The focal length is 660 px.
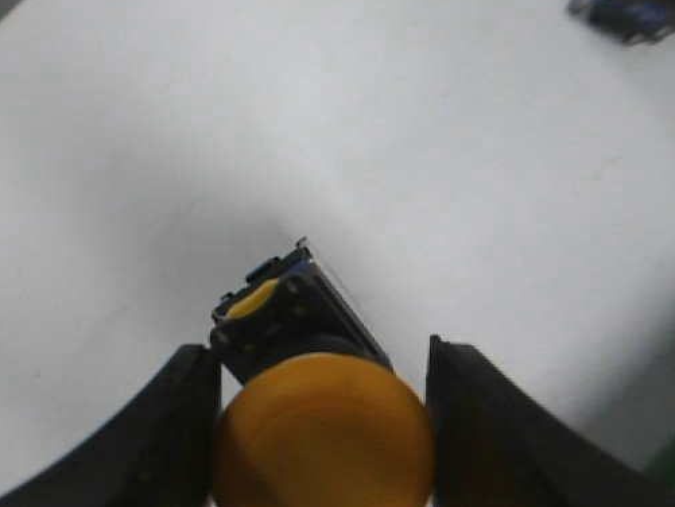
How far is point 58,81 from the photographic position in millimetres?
223

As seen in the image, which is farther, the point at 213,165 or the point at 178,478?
the point at 213,165

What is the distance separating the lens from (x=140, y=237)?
234 mm

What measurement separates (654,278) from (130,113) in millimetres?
210

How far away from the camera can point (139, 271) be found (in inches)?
9.29

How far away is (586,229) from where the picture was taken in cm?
26.0

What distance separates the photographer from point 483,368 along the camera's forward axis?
0.362 ft

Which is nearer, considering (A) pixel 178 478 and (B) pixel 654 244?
(A) pixel 178 478

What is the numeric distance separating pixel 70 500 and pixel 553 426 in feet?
0.199

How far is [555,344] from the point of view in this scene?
26.4cm

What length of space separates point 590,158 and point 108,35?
0.182 m

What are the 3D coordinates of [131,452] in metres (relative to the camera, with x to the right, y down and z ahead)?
(-0.025, 0.024, 0.081)

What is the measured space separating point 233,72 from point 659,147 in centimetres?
16.5

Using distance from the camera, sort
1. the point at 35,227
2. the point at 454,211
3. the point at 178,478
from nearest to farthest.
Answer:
1. the point at 178,478
2. the point at 35,227
3. the point at 454,211

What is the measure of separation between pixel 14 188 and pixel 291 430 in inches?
6.61

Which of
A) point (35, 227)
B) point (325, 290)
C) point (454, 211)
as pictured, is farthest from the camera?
point (454, 211)

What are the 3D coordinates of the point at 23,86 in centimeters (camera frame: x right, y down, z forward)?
(-10.6, -5.6, 22.1)

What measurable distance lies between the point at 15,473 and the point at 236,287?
0.102 meters

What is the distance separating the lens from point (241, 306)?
13.7 centimetres

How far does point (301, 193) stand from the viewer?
9.52 inches

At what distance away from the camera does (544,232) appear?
0.258 m

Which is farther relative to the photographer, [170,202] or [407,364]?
[407,364]

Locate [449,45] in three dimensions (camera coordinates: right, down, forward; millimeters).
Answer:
(41, -76, 242)
